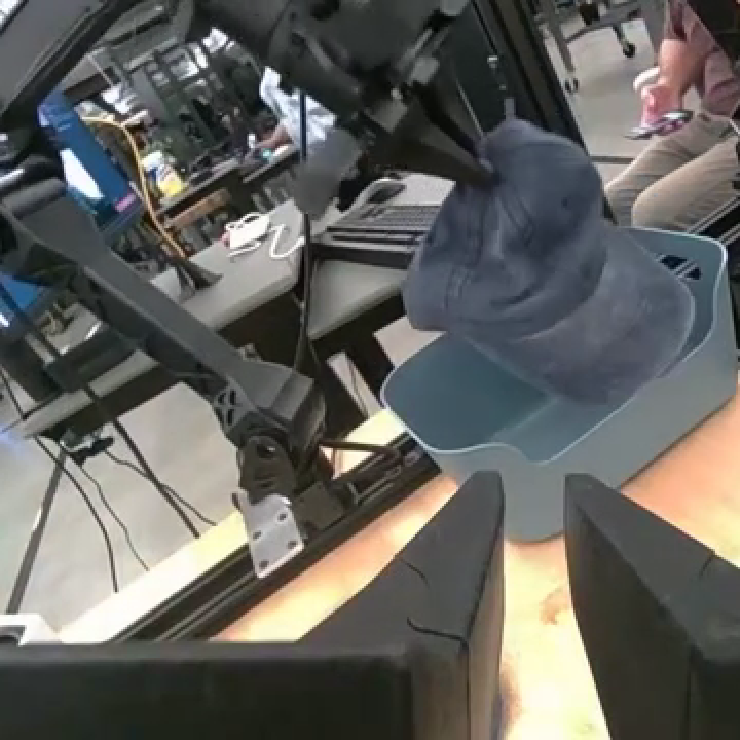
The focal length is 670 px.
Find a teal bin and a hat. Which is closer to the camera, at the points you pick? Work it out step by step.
Teal bin: at (490, 424), depth ≈ 62.6 cm
Hat: at (535, 280), depth ≈ 45.0 cm
Depths: 45.0 < 62.6
Closer to the camera: hat
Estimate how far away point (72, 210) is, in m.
0.53
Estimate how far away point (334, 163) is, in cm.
37.4
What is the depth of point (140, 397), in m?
0.97
